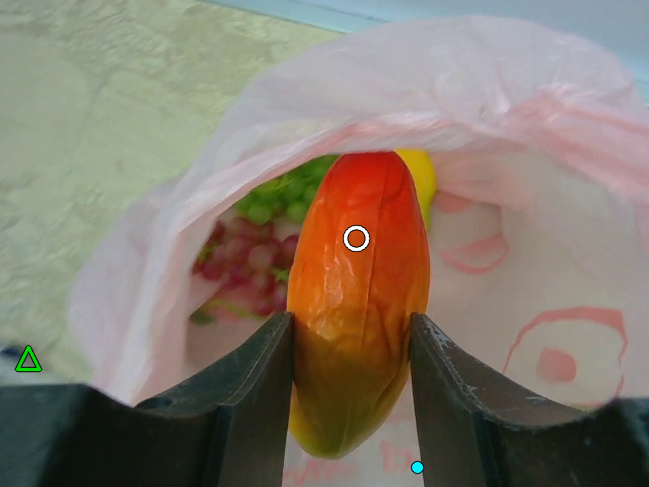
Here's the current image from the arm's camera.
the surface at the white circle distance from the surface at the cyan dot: 242 millimetres
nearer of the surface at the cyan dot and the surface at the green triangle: The surface at the cyan dot
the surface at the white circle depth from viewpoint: 136 millimetres
